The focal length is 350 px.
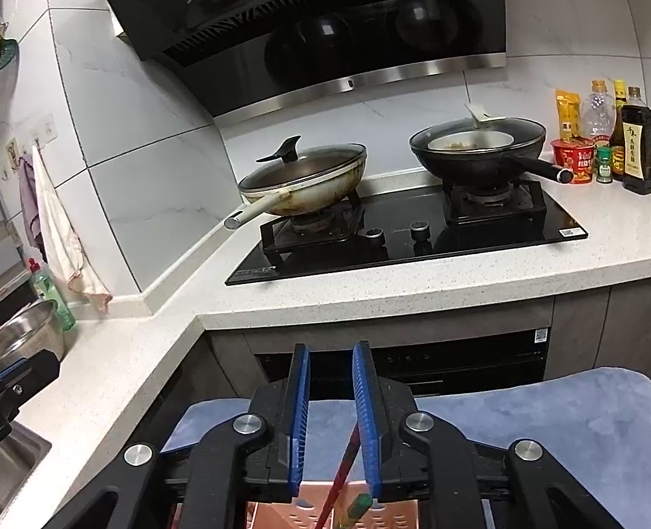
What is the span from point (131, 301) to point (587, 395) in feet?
2.805

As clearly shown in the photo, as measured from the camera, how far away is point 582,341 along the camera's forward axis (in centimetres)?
54.1

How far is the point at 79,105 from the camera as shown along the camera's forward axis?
55.9 cm

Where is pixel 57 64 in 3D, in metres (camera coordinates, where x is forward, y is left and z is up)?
(0.488, 0.550, 0.411)

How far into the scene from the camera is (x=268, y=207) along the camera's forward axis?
25.50 inches

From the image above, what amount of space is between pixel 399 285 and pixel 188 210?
2.043 ft

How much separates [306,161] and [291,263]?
23.2cm

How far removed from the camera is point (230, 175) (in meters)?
1.149

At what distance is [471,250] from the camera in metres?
0.610

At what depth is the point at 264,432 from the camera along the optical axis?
75 millimetres

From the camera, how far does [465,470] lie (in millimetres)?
60

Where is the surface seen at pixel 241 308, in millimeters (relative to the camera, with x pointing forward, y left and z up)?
(657, 159, -83)

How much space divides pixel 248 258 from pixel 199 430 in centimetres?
46.8

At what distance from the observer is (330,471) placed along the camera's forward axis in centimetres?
36.5

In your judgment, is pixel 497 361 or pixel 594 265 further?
pixel 497 361

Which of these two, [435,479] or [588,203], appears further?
[588,203]

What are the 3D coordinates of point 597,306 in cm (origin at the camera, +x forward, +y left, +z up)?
(50.1, -48.8, -7.5)

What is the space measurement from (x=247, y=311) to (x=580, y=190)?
84.2 centimetres

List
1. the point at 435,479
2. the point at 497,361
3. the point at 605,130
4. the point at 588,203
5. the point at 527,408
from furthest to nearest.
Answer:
the point at 605,130, the point at 588,203, the point at 497,361, the point at 527,408, the point at 435,479

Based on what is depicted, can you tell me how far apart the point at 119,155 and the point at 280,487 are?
0.817 metres

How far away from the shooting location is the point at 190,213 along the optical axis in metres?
0.923

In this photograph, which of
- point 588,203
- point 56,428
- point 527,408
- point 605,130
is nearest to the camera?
point 527,408

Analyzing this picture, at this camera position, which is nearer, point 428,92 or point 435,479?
point 435,479
